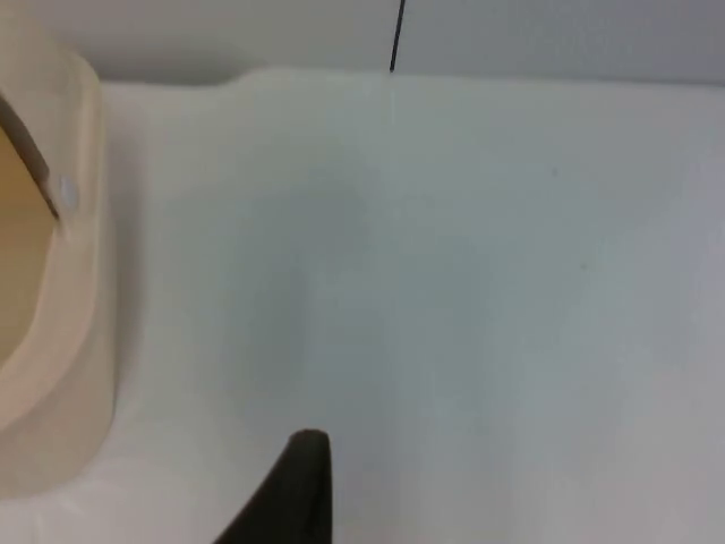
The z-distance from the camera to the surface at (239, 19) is 0.568m.
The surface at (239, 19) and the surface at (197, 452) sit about 0.353m from each other.
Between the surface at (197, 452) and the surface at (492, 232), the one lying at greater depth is the surface at (492, 232).
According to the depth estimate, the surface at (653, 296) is 0.517m from the camera.
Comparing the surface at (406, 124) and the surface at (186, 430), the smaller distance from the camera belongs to the surface at (186, 430).
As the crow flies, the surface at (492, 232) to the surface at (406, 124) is 0.130m.
